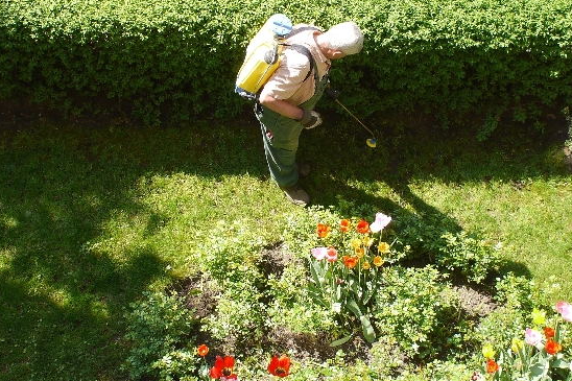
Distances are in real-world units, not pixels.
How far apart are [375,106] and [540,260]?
6.69 feet

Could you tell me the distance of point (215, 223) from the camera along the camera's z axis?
560cm

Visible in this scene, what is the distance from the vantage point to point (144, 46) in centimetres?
565

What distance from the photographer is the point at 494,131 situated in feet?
19.9

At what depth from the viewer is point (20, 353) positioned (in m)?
5.00

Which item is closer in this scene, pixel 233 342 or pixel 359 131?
pixel 233 342

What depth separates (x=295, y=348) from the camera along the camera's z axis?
489 centimetres

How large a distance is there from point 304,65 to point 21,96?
315 centimetres

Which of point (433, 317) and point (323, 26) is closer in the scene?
point (433, 317)

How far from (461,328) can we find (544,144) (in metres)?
2.27

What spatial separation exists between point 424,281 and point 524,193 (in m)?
1.66

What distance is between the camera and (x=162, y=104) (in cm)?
629

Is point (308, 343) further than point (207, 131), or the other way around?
point (207, 131)

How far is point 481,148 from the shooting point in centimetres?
598

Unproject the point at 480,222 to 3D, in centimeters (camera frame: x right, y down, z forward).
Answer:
(174, 29, 553)

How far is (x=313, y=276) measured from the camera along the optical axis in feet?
16.5

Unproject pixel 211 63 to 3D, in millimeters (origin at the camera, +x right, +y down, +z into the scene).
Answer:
(-626, -1082, 5674)

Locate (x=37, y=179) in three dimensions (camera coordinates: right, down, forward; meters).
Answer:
(-2.20, -0.09, 5.93)

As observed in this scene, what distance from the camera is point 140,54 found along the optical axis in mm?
5711

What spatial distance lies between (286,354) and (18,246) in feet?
8.16

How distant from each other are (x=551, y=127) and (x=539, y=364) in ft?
8.69
